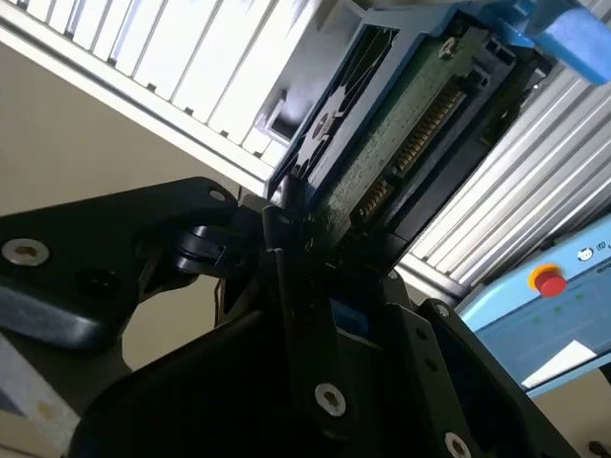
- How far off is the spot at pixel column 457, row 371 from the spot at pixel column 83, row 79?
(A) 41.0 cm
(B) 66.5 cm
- A
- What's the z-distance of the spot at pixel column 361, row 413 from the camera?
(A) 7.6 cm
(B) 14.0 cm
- A
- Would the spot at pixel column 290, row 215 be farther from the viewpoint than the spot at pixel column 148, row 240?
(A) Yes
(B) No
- A
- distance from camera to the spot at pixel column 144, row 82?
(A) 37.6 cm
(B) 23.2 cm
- A
